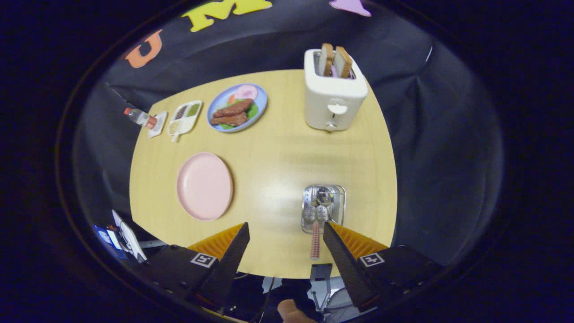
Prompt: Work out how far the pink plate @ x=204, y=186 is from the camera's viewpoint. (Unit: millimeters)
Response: Approx. 354 mm

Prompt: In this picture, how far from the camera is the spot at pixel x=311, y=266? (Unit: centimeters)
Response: Approx. 27.9 cm

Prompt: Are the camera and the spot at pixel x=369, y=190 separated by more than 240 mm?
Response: Yes

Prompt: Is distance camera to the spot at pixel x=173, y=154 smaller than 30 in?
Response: Yes

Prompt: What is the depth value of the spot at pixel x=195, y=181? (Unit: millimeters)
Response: Approx. 357 mm

